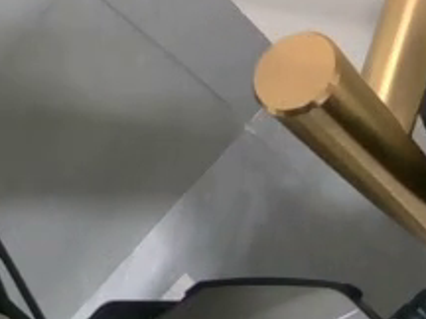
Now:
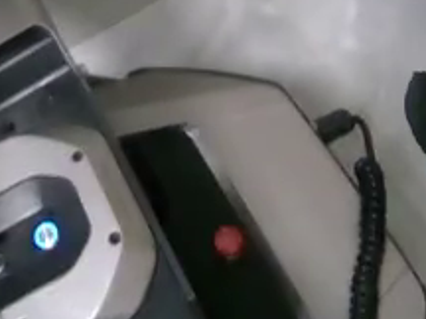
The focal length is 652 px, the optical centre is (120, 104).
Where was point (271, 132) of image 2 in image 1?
out of view
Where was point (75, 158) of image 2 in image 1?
out of view
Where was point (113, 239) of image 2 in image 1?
out of view
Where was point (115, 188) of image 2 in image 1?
out of view
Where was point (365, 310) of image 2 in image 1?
out of view
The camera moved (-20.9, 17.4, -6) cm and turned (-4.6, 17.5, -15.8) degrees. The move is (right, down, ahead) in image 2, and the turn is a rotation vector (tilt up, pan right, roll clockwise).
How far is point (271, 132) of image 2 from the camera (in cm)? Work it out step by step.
Same point in image 1: out of view, so can't triangulate
Depth ≈ 71.3 cm
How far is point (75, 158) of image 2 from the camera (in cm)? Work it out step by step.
Same point in image 1: out of view, so can't triangulate
Depth ≈ 47.2 cm
